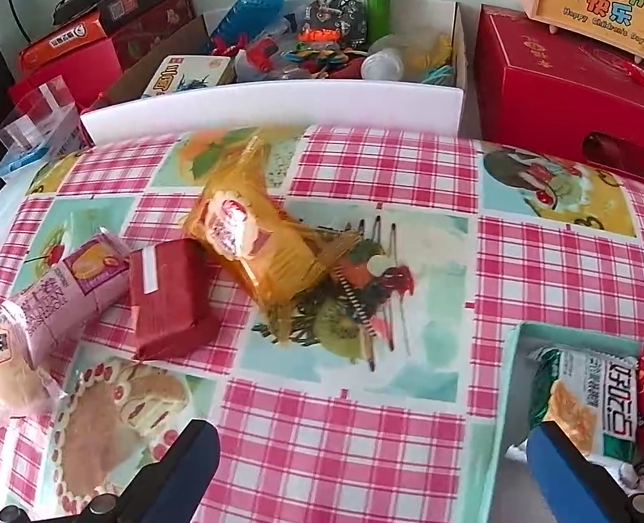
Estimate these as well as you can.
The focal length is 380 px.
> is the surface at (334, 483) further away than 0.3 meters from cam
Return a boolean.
False
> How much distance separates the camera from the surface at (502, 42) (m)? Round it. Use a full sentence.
The estimated depth of the surface at (502, 42) from the camera is 0.32 meters.
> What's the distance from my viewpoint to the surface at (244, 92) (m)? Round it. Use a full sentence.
The depth of the surface at (244, 92) is 0.30 meters.
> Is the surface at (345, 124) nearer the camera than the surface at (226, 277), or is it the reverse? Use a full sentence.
Out of the surface at (345, 124) and the surface at (226, 277), closest to the camera is the surface at (226, 277).
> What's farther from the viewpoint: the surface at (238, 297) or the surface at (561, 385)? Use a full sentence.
Comparing how far the surface at (238, 297) and the surface at (561, 385) are from the camera, the farther is the surface at (238, 297).
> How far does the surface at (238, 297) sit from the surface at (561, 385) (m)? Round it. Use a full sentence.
As the crow flies, the surface at (561, 385) to the surface at (238, 297) is 0.18 meters.
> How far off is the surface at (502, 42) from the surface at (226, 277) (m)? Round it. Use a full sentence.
The segment joining the surface at (226, 277) and the surface at (502, 42) has a length of 0.35 meters.
